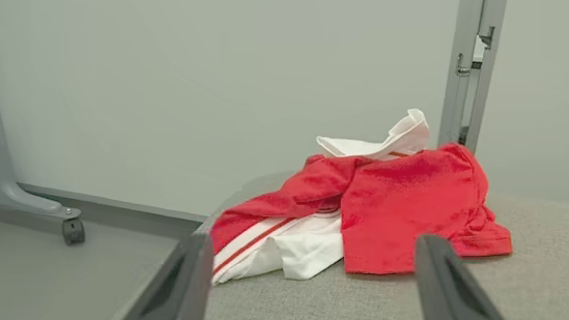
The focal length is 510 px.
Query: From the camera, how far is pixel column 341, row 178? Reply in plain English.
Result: 0.443 metres.
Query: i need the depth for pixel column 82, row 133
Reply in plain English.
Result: Depth: 1.054 metres.
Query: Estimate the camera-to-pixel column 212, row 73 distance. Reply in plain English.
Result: 0.908 metres or so.
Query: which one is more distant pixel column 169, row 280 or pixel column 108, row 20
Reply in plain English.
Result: Pixel column 108, row 20 is the farther one.
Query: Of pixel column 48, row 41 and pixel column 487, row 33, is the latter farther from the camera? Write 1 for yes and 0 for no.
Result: 0
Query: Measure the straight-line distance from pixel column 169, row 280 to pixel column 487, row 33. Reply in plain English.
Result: It comes to 0.758 metres.
